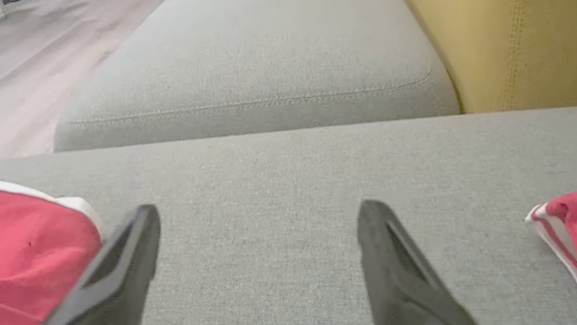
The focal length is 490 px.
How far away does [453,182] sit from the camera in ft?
1.11

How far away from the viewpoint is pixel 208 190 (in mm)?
369

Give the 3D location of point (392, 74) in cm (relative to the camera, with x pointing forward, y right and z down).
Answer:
(63.3, 12.9, -11.1)

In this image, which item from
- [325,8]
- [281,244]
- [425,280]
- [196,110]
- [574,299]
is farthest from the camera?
[325,8]

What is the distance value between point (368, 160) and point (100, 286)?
1.039 feet

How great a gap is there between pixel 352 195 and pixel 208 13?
66.7 centimetres

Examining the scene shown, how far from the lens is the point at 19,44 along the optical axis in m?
2.55

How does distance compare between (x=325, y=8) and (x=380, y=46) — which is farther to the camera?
(x=325, y=8)

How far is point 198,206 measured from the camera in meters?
0.35

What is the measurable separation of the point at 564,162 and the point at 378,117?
0.28 metres

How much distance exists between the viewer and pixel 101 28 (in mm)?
2565

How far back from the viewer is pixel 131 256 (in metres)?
0.09

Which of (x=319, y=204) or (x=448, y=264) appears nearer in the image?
(x=448, y=264)

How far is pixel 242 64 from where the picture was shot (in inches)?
26.73

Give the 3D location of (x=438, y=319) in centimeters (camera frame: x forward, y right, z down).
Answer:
(7.9, 2.4, 2.5)

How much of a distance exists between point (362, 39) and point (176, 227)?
0.47 meters

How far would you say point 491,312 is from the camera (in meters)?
0.24

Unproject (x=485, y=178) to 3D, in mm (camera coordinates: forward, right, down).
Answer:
(340, 132, 11)

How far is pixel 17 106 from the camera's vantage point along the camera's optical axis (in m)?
1.72

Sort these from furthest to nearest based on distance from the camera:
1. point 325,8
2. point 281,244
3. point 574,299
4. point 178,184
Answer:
point 325,8 > point 178,184 > point 281,244 > point 574,299

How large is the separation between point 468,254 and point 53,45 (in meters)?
2.57

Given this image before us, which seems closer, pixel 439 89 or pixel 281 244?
pixel 281 244

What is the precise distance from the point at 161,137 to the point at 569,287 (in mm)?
502
